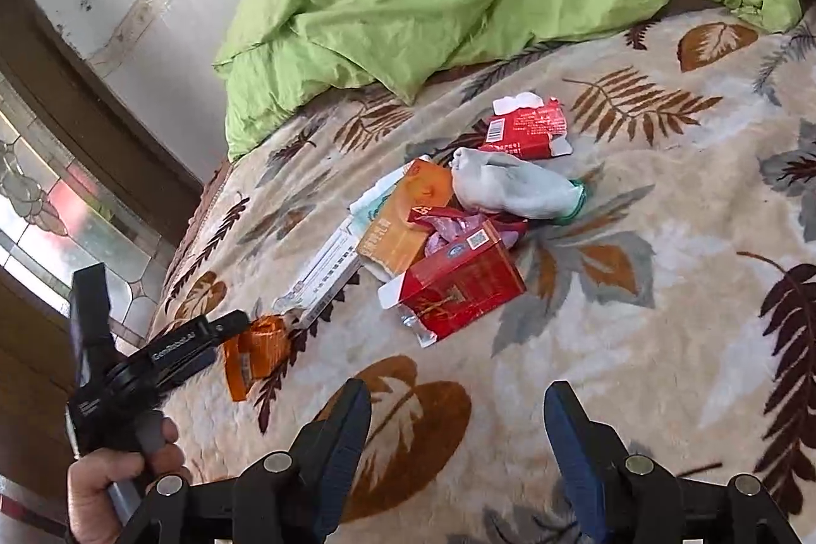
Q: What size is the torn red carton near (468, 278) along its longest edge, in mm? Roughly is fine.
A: 81 millimeters
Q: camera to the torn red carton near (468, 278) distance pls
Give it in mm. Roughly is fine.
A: 247 millimeters
